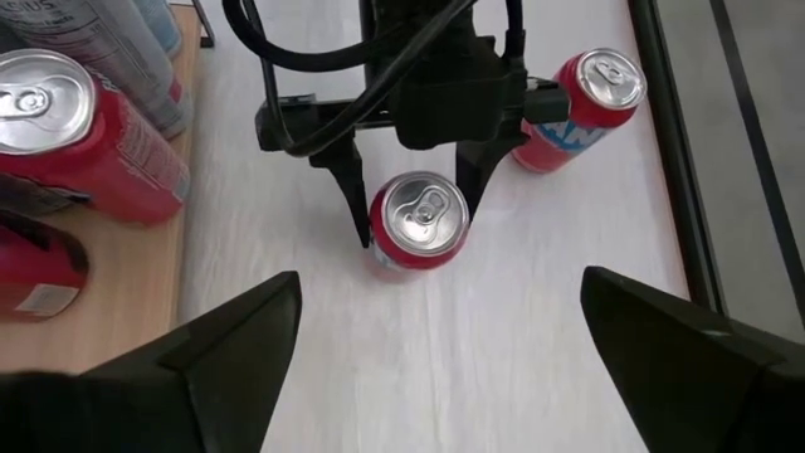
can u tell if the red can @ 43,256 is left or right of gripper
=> Left
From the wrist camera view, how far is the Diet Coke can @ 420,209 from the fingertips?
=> 154mm
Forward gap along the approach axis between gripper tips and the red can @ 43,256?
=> 120mm
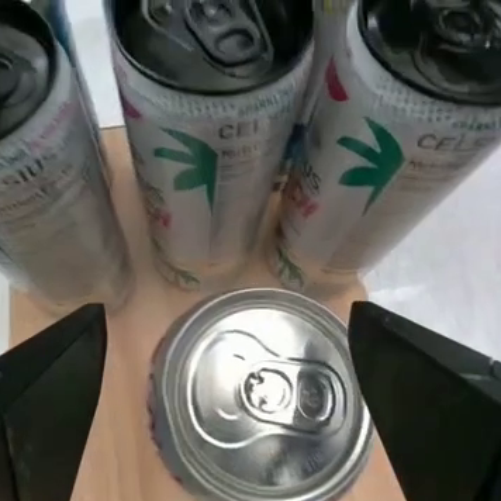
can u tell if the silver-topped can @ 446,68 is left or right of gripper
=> Right
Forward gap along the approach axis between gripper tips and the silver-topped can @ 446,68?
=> 29mm
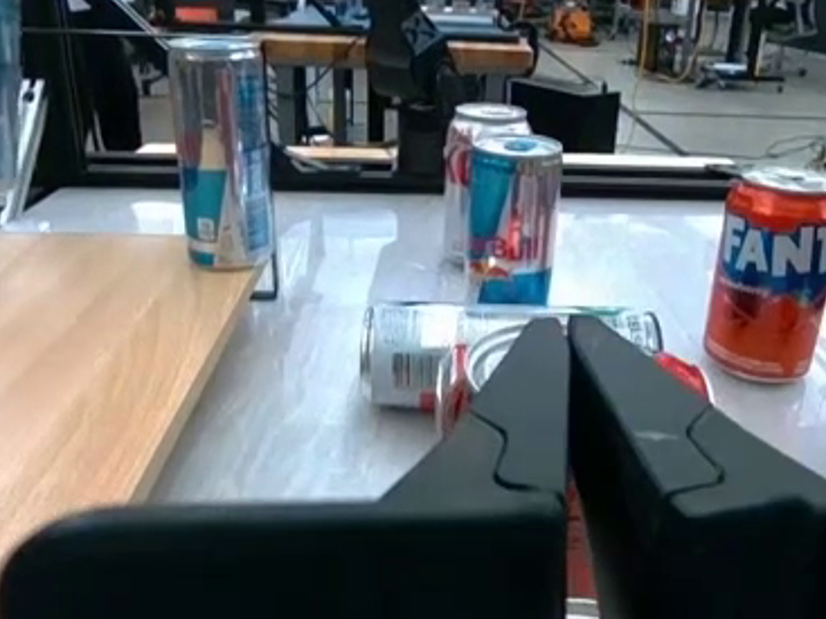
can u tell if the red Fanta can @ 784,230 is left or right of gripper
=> Right
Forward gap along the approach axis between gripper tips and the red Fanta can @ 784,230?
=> 289mm
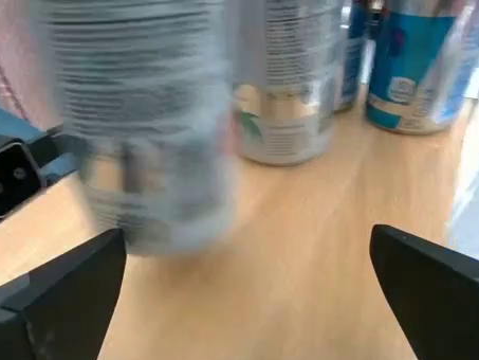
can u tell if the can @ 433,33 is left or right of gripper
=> Right
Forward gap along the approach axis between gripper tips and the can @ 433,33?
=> 74mm
